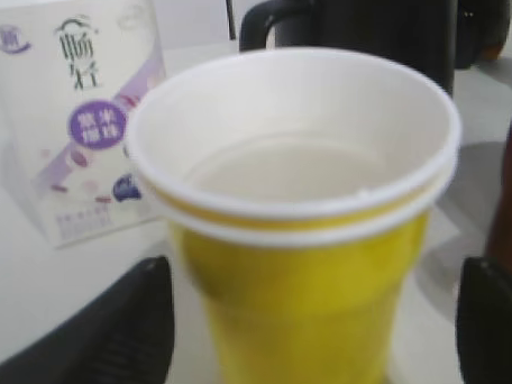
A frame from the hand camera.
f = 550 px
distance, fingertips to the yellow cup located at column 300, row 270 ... 23 millimetres.
